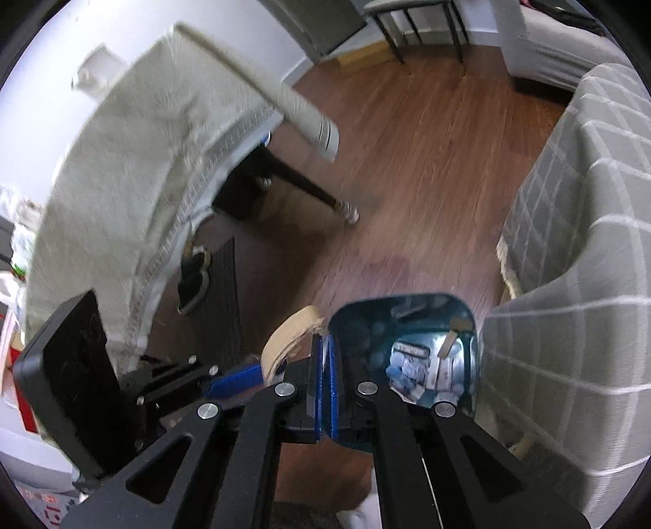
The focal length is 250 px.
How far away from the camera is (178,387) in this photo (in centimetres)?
13.5

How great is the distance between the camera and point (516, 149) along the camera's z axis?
54.2cm

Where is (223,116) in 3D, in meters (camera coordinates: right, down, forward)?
(-0.167, -0.258, 0.325)

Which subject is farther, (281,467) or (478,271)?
(281,467)

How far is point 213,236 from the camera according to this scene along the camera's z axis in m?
1.25

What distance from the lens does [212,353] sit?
93.7 centimetres

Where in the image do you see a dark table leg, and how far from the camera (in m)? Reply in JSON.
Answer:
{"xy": [309, 191], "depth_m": 0.649}

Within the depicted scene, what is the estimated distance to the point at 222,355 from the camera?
90.2cm

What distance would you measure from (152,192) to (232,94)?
20.2 cm

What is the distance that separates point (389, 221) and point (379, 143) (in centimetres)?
37.0

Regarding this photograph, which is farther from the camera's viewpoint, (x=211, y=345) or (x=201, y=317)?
(x=201, y=317)

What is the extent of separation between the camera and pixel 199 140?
1.091 feet

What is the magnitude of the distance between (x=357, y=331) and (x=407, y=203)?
44.9cm

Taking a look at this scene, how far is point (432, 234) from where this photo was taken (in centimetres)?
63.1

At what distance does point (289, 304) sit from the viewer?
0.81 meters

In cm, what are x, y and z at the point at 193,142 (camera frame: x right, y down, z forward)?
(-21.7, -21.8, 32.9)

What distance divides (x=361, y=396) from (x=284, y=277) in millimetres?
802

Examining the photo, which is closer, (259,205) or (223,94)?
(223,94)
